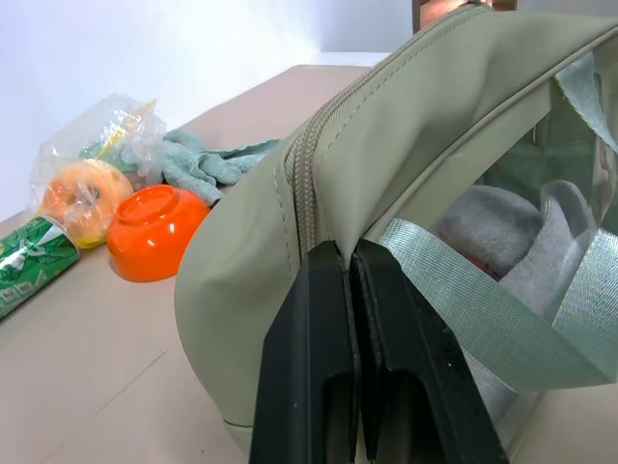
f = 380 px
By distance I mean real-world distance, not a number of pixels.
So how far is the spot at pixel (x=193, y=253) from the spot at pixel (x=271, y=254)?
Roughly 1.2in in a straight line.

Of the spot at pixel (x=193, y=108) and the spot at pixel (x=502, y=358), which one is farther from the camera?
The spot at pixel (x=193, y=108) lies farther out.

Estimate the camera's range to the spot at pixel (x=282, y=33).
Around 29.9in.

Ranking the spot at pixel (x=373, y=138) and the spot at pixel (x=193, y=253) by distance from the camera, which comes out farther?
Probably the spot at pixel (x=193, y=253).

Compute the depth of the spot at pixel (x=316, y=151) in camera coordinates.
That's 4.0in.

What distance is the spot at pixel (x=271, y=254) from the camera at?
Approximately 4.2in.

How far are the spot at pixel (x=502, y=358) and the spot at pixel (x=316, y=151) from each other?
roughly 3.0in

